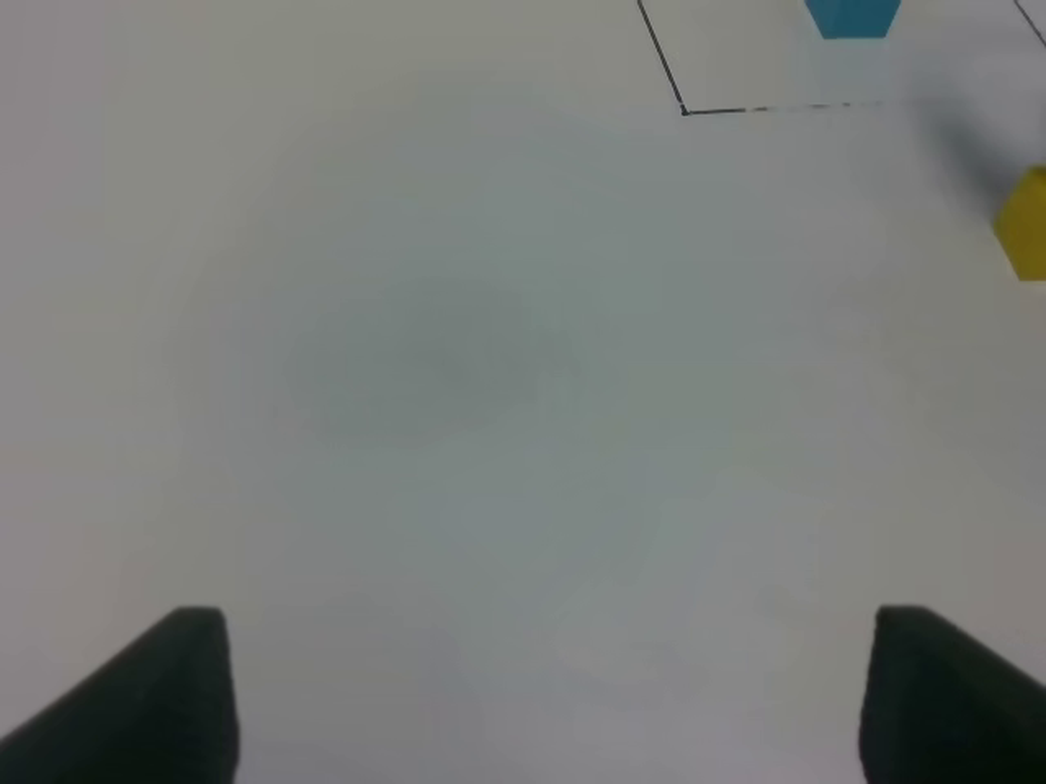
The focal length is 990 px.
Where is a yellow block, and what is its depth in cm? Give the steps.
Position in the image: (1022, 216)
Opposite edges: (1020, 182), (1020, 278)
Size in pixels = 278 − 182 = 96 px
Physical size ≈ 4.5 cm
Depth = focal length × physical size ÷ size in pixels = 990 × 4.5 ÷ 96 = 46.4 cm
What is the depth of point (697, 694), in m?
0.35
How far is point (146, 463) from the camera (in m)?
0.39
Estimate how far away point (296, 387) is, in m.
0.41
